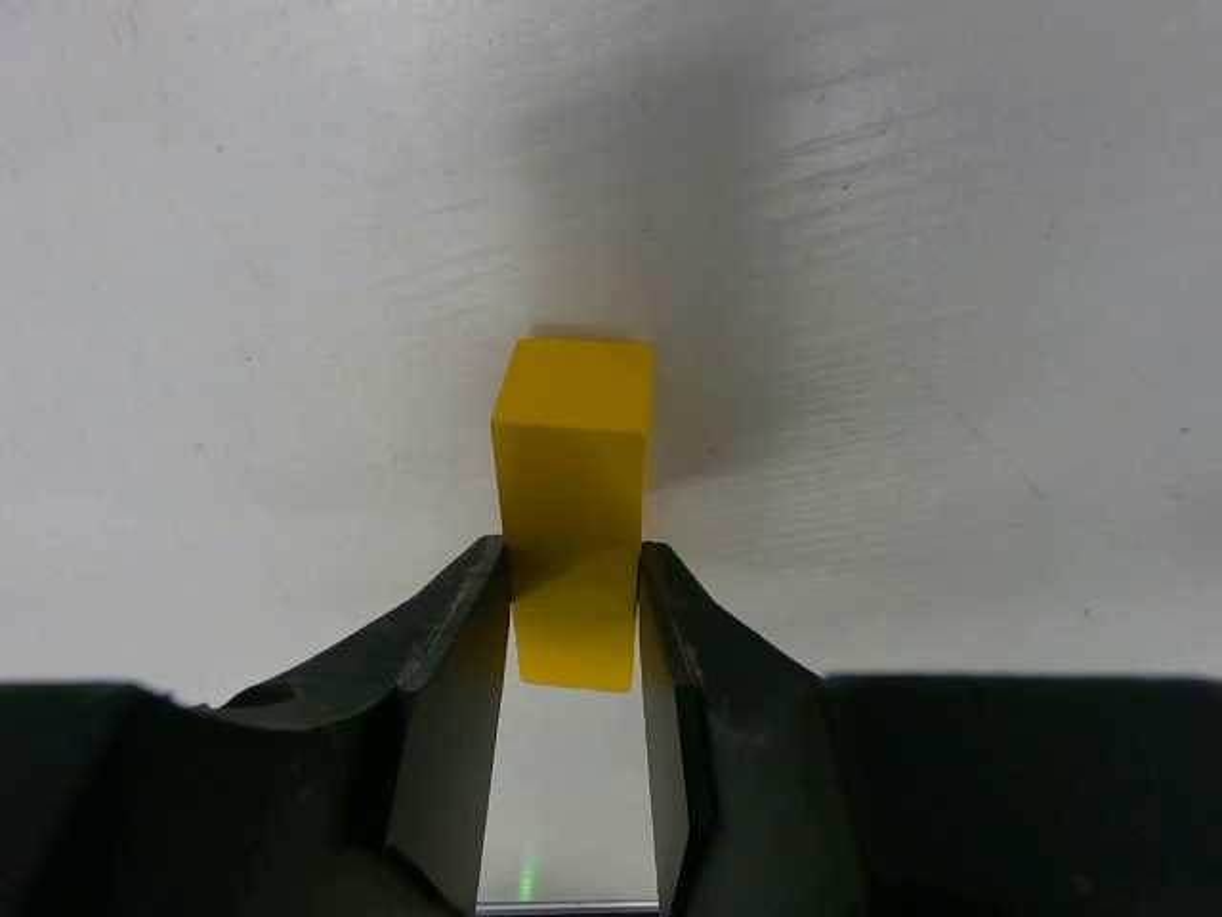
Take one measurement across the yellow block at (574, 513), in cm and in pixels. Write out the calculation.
True size ≈ 2.5 cm
Opposite edges: (500, 508), (641, 518)
Size in pixels = sqrt((641 - 500)^2 + (518 - 508)^2) = 141 px
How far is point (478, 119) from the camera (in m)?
0.113
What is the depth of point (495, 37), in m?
0.105
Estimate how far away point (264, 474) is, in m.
0.167
